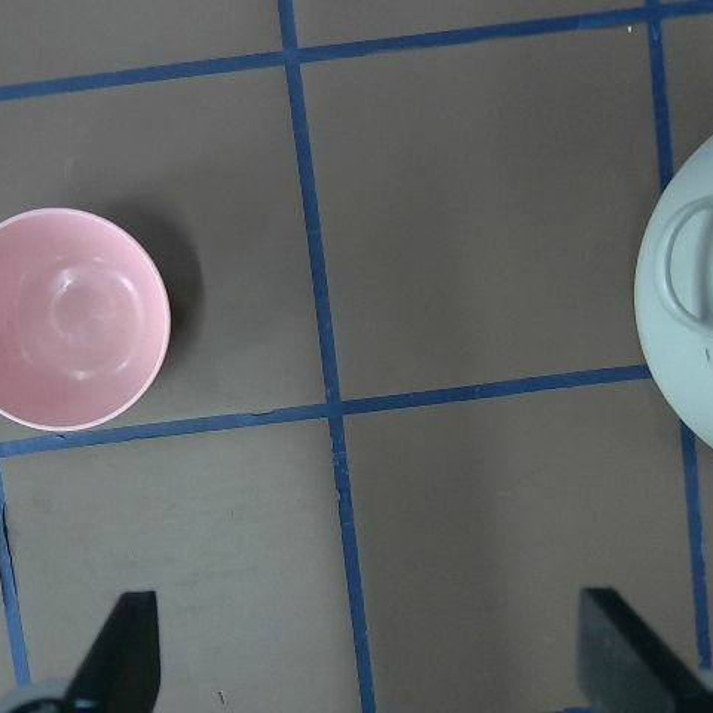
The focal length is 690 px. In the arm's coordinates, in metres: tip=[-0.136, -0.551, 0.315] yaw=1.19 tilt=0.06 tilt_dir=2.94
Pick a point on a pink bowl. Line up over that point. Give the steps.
Pink bowl: at (60, 311)
Going straight down, the gripper lands at: (333, 419)
Error right in the image: about -0.183 m
Error up in the image: about 0.076 m
Image right, in the arm's axes = (cos(yaw), sin(yaw)) = (cos(1.19), sin(1.19)) = (0.372, 0.928)
Image up, in the arm's axes = (-sin(yaw), cos(yaw)) = (-0.928, 0.372)
Move = error right * image right + error up * image up = -0.183 * (0.372, 0.928) + 0.076 * (-0.928, 0.372) = (-0.139, -0.142) m
New position = tip + move = (-0.136, -0.551) + (-0.139, -0.142) = (-0.275, -0.693) m
Distance to move = sqrt((-0.139)^2 + (-0.142)^2) = 0.199 m
Lined up to begin with (within 0.02 m)? 0.199 >= 0.02, so no
